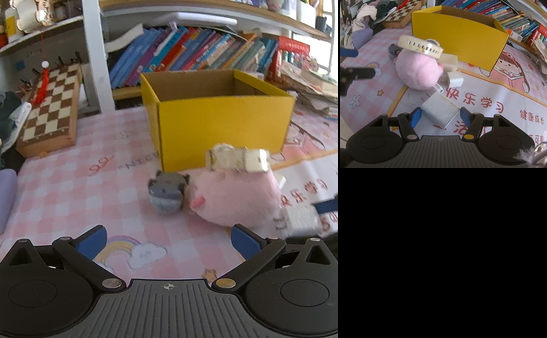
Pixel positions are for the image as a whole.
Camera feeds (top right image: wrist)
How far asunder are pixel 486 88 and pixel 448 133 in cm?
13.2

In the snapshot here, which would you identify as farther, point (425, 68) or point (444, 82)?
point (444, 82)

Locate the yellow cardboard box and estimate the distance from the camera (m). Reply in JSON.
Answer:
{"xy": [456, 38], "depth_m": 0.207}

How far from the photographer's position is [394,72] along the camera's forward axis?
21.7 centimetres

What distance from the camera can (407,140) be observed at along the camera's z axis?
0.051 meters

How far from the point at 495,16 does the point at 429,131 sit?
0.623m

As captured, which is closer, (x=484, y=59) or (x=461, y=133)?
(x=461, y=133)

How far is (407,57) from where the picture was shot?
142 mm

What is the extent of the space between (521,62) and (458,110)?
404mm

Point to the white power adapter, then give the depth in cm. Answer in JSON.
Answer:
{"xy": [440, 109], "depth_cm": 13.2}

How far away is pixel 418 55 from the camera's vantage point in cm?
13.7

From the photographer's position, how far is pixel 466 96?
191 millimetres

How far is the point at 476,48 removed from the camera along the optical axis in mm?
206

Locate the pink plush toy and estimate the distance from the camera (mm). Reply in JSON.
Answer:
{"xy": [418, 72], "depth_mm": 140}

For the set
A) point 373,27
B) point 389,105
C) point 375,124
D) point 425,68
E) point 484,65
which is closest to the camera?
point 375,124

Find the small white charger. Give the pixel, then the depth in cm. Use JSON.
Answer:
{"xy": [455, 80], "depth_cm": 18.2}

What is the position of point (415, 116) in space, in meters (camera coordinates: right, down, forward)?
(-0.029, 0.036, 0.110)

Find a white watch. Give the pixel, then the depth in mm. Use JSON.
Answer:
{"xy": [420, 46], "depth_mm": 131}

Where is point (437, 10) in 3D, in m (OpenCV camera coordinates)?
(-0.009, -0.294, 0.291)

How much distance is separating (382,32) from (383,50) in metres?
0.227

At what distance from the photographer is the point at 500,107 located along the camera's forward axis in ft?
0.587

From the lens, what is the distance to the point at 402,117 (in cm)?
8.6
